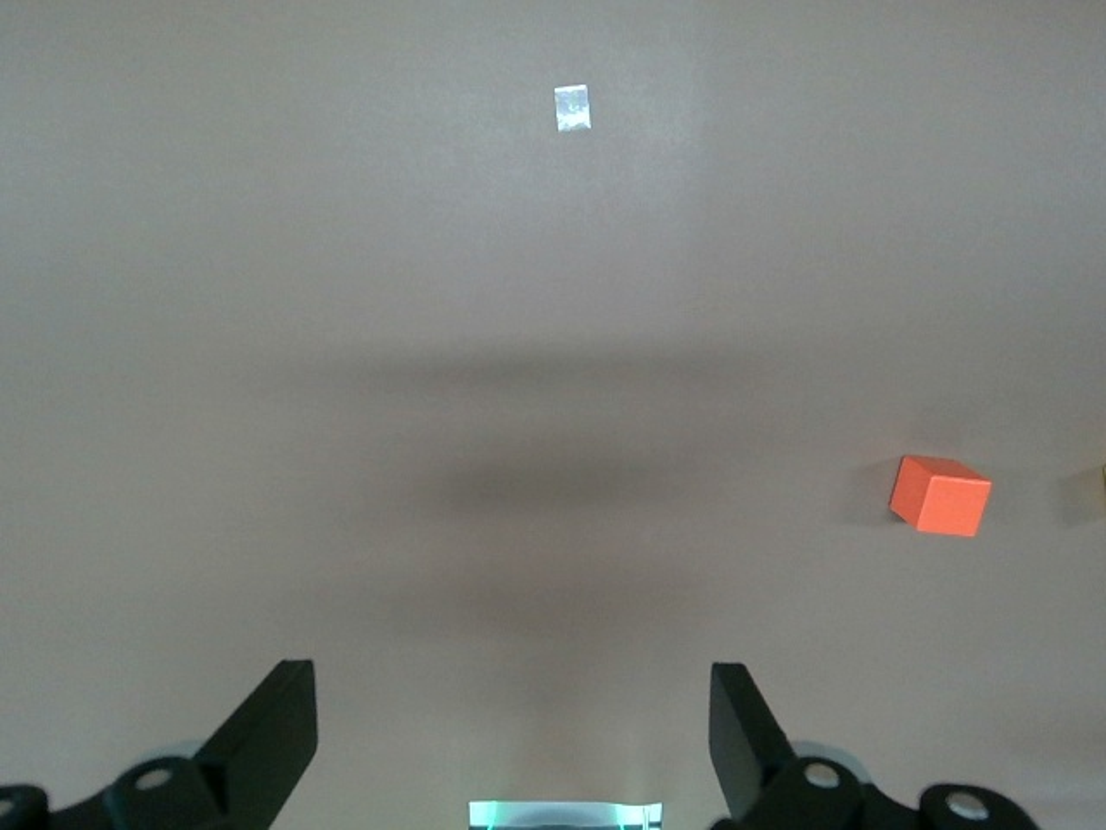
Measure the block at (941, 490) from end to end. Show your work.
Actual size ≈ 6.4 cm
Edges: (930, 532), (950, 460)
Size in the image = √((950 − 930)² + (532 − 460)²) = 75 px
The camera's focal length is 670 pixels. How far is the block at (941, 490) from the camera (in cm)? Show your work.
Distance from the camera = focal length × actual size ÷ size in the image = 670 × 6.4 ÷ 75 = 57.2 cm
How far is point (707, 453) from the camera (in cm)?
56.7
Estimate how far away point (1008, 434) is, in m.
0.56
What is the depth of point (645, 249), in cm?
52.0
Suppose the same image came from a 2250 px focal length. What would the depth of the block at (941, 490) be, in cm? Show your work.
Distance from the camera = focal length × actual size ÷ size in the image = 2250 × 6.4 ÷ 75 = 192.0 cm
